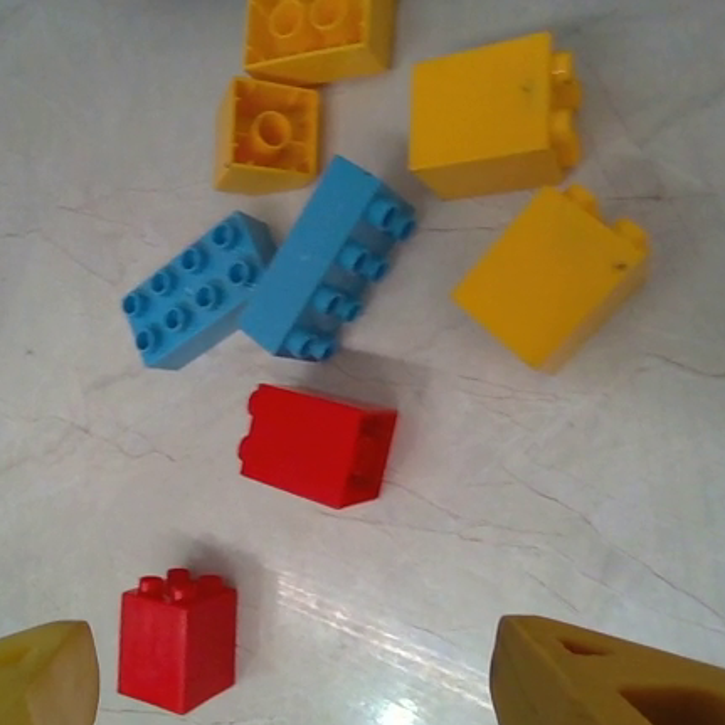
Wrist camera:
If y coordinates were measured upward from the bottom edge of the photo, which of the red lego at x=317, y=446 or the yellow-orange lego at x=493, y=108 would have the smaller y?
Answer: the red lego
Which way does the yellow-orange lego at x=493, y=108 slide in the picture if it's pulled toward the red lego at x=317, y=446, left or right?
Answer: left
When shrinking the frame from the right edge only, which survives the crop longest, the red lego at x=317, y=446 or the yellow-orange lego at x=493, y=108?
Answer: the red lego
